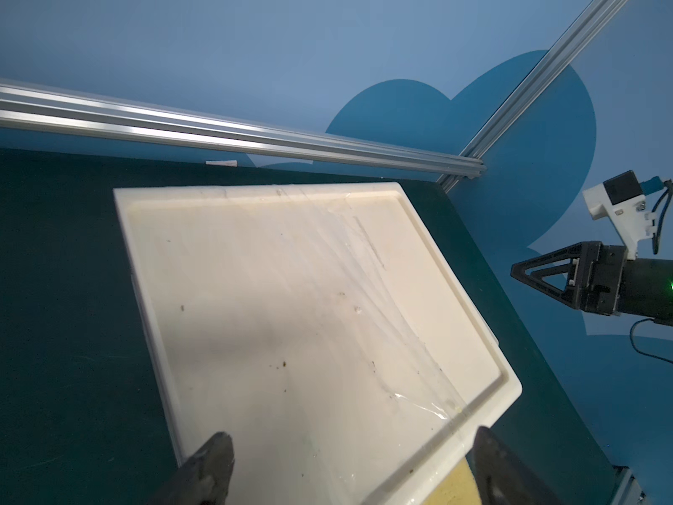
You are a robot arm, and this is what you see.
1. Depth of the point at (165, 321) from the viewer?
4.6in
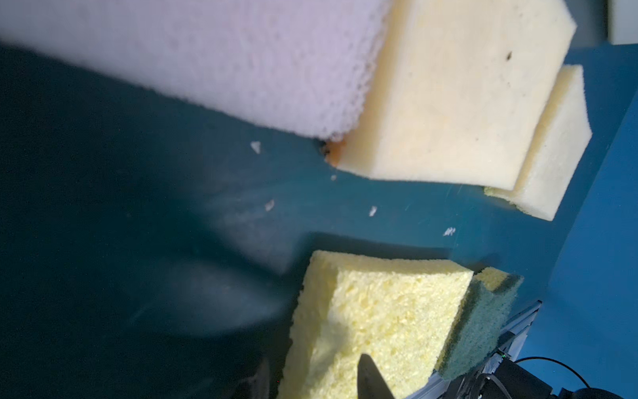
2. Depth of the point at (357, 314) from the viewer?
3.7in
